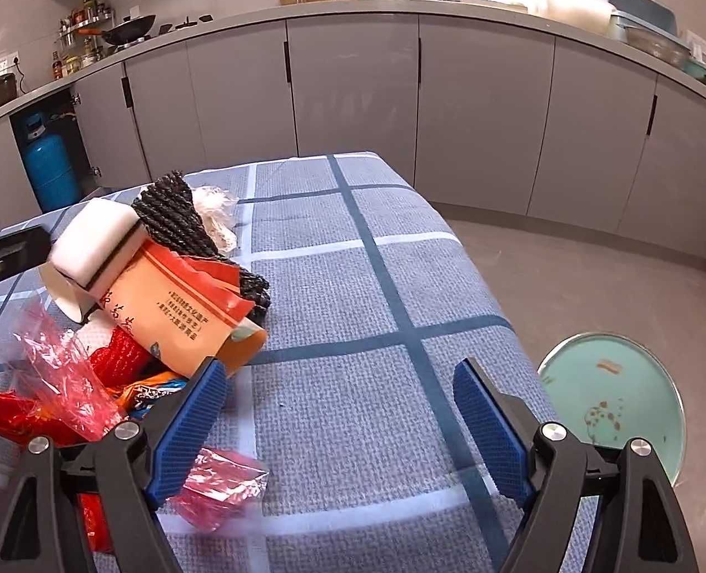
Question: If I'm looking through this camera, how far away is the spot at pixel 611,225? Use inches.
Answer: Maybe 39.6 inches.

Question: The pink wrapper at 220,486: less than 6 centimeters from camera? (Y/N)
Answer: N

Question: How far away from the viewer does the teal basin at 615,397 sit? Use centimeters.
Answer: That's 33.3 centimeters.

